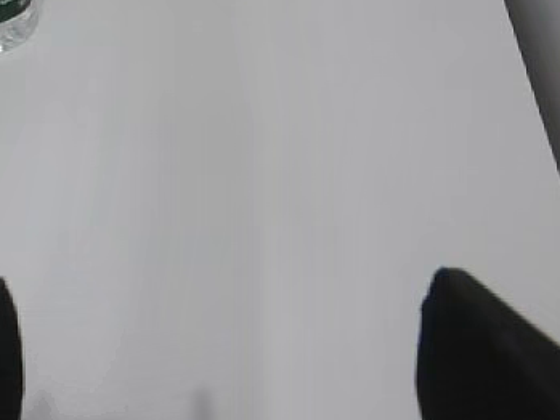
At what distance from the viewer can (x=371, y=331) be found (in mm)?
393

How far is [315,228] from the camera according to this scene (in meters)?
0.426

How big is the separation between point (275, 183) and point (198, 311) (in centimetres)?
9.4

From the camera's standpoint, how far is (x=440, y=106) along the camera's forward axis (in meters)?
0.501

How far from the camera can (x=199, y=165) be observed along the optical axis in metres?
0.440

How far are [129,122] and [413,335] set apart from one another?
0.198m

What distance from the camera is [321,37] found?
52.5 centimetres

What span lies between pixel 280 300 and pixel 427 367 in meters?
0.278

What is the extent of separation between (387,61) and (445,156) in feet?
0.275

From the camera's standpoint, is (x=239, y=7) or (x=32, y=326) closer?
(x=32, y=326)

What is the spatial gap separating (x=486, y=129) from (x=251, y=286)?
194 millimetres

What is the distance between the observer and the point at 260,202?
0.431 meters

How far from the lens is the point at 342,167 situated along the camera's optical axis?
1.498 feet

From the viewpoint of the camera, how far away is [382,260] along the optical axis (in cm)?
42.1

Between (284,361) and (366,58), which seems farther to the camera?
(366,58)

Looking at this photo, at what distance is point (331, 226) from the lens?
428 mm

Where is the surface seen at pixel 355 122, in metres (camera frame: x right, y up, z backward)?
(0.046, 0.053, -0.480)

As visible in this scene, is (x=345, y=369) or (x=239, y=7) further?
(x=239, y=7)

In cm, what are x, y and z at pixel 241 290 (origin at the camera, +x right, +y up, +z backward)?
(-1.9, -4.0, -39.5)

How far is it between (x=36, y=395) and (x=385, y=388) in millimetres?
159

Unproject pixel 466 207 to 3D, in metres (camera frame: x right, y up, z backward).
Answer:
(0.105, 0.002, -0.453)
